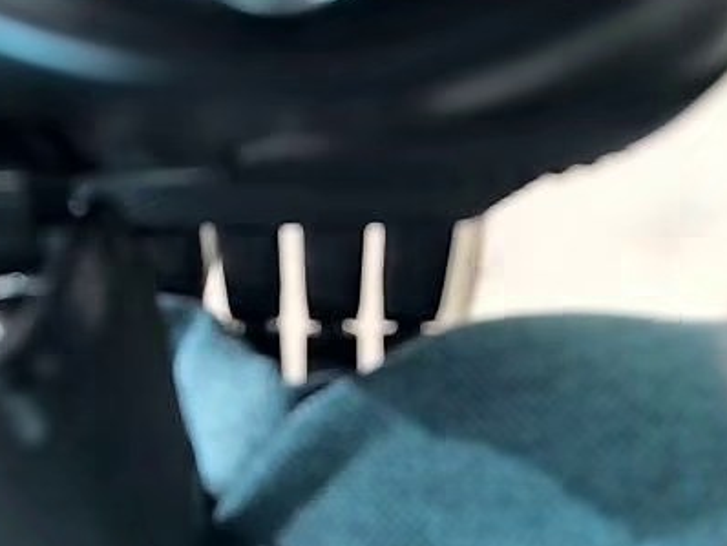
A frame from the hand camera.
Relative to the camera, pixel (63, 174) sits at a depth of 6 centimetres.
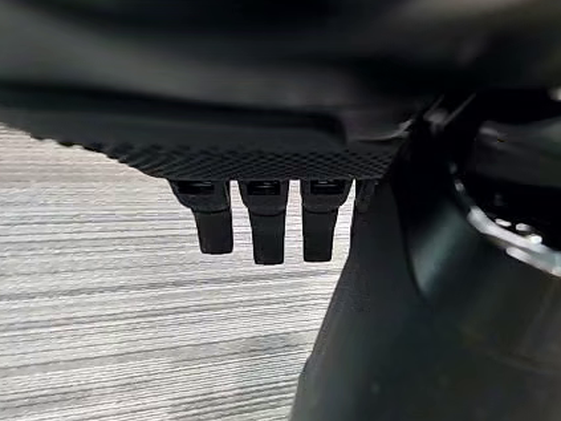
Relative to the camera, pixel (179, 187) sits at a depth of 13 centimetres.
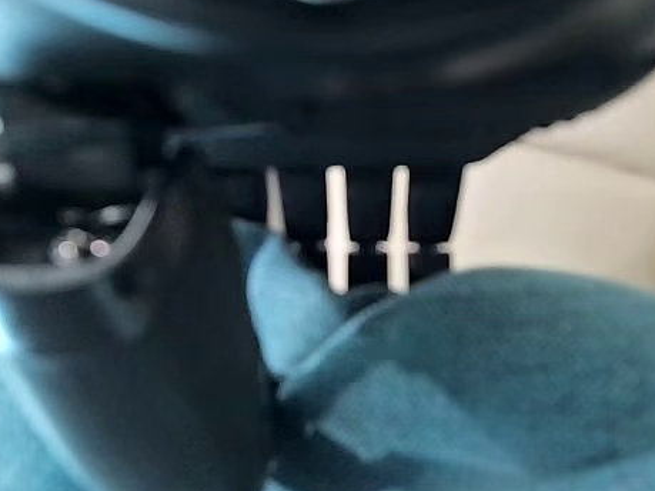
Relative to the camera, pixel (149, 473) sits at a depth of 7 centimetres.
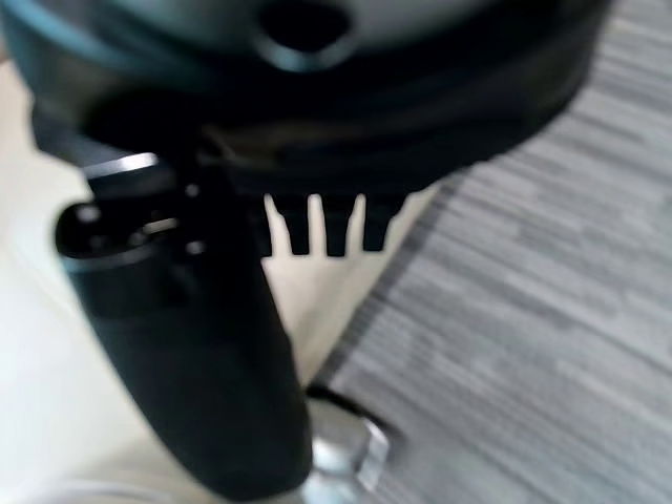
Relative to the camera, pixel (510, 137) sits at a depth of 6 centimetres.
